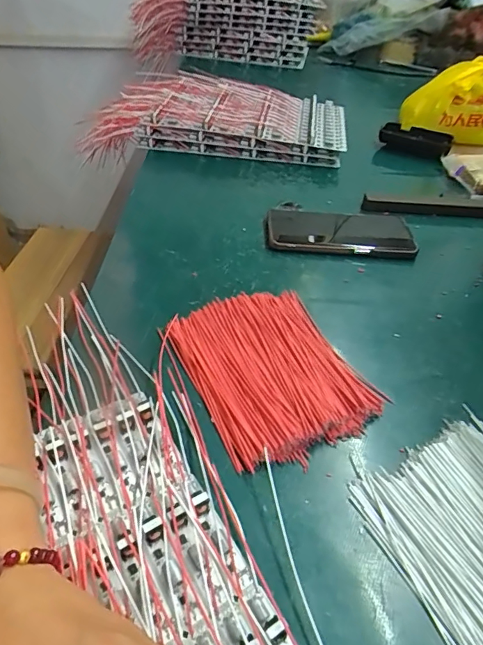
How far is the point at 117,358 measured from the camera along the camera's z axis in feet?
1.163

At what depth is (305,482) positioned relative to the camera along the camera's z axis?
29.6 centimetres

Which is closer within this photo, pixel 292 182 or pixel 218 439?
pixel 218 439

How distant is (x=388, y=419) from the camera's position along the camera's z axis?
33.9 centimetres

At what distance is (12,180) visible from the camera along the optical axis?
1.631 meters

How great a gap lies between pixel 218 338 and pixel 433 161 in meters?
0.489

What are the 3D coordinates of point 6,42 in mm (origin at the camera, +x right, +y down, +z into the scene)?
(-680, -810, 1313)

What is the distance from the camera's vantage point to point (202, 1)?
3.206 feet

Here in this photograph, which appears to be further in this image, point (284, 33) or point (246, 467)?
point (284, 33)

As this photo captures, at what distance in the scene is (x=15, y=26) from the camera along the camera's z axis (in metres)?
1.263

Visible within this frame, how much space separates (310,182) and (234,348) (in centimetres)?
36.1

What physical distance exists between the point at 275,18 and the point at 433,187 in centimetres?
64.3

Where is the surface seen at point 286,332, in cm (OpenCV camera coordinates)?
(3.7, 0.8, 37.8)

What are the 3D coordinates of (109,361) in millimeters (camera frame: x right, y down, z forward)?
(-102, 30, 351)

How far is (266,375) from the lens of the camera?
0.340 m

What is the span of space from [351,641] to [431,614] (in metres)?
0.049

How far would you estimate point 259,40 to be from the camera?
1001mm

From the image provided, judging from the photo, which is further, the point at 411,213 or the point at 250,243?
the point at 411,213

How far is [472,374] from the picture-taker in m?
0.375

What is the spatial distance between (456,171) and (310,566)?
0.556 meters

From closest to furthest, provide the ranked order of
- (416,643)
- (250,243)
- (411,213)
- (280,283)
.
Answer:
(416,643), (280,283), (250,243), (411,213)

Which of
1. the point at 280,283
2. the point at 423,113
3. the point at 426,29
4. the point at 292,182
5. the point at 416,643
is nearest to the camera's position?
the point at 416,643

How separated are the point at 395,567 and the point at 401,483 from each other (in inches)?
1.94
